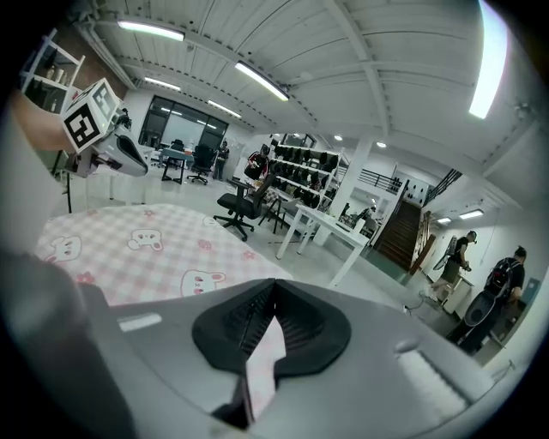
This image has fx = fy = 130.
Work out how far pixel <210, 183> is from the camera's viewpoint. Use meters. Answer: 3.88 m.
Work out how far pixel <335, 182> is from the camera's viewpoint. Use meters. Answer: 2.51 m.
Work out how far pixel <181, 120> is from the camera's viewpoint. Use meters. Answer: 4.10 m.
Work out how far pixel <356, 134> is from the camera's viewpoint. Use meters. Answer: 2.30 m.
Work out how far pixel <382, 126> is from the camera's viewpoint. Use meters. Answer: 1.79 m.
